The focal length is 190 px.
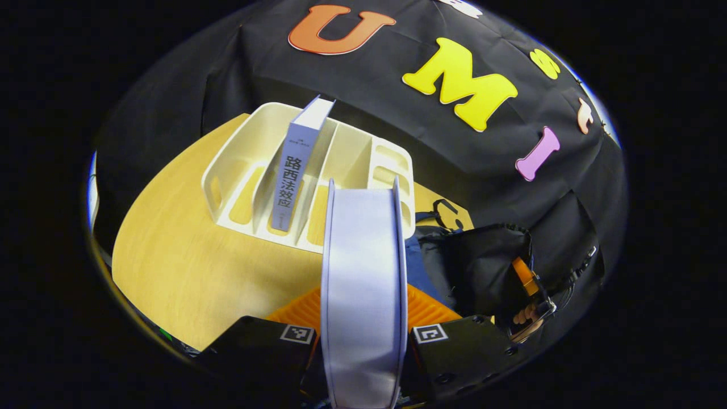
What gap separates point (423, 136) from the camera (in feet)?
1.769

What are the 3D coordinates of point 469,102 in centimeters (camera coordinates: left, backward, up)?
(-34.8, -41.6, 39.0)

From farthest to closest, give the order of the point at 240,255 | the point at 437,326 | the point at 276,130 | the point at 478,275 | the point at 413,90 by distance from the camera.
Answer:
the point at 413,90
the point at 478,275
the point at 276,130
the point at 240,255
the point at 437,326

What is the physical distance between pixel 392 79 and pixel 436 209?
21.43 inches

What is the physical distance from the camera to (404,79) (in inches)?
15.85

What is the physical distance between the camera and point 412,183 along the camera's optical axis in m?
0.353

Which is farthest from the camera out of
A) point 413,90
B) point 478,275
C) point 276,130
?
point 413,90

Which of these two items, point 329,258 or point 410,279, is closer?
point 329,258

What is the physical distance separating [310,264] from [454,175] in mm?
627

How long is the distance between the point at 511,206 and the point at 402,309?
922mm

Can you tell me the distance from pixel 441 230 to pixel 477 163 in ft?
1.149

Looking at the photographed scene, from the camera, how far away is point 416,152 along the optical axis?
0.591m

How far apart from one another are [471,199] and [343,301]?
82.6 cm

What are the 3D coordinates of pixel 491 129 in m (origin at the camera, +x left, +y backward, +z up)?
(-0.456, -0.465, 0.318)

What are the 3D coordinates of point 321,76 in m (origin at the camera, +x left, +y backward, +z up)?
(0.125, -0.400, 0.453)

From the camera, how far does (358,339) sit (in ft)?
0.220

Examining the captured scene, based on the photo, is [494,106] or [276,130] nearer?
[276,130]

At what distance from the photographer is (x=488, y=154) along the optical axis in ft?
1.767

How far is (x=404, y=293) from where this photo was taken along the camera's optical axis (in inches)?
3.04

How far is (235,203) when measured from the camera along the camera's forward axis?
0.298 m

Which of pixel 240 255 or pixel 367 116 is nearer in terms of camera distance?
pixel 240 255

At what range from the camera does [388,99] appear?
18.03 inches

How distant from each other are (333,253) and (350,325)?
4.5cm
